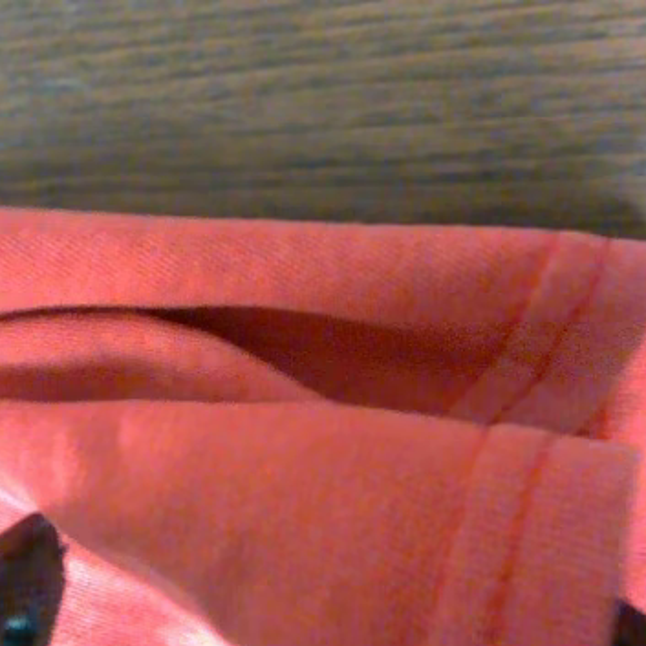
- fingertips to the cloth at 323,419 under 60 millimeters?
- yes
